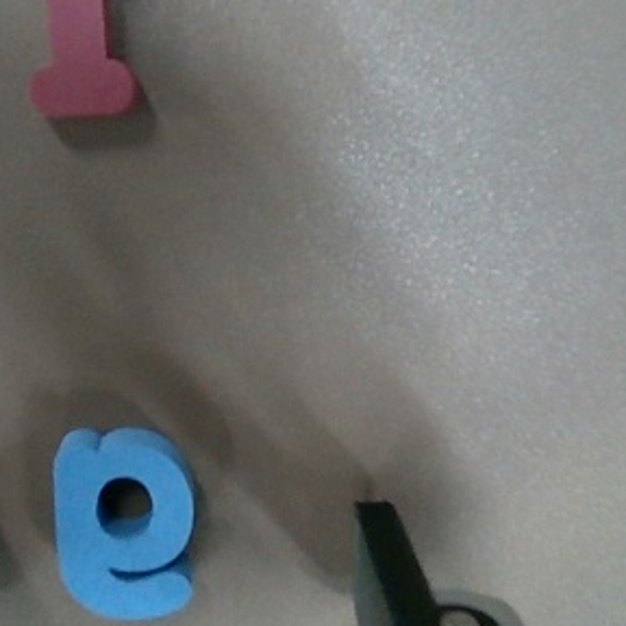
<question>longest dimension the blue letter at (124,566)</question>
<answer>3.3 cm end to end.</answer>
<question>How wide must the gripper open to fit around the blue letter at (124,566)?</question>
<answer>Somewhere near 2.3 cm.</answer>
